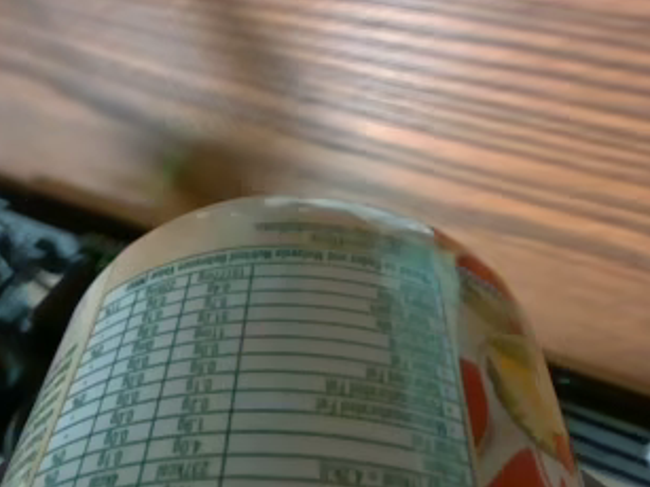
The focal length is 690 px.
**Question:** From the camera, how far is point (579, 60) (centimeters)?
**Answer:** 22.9 centimeters

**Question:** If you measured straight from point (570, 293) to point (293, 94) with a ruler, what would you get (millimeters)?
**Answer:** 151 millimeters

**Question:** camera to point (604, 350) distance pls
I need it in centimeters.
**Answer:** 32.9 centimeters

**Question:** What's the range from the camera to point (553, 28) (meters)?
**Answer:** 0.225 meters

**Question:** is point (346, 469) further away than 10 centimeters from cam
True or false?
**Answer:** false

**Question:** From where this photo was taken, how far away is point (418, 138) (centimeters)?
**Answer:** 28.5 centimeters

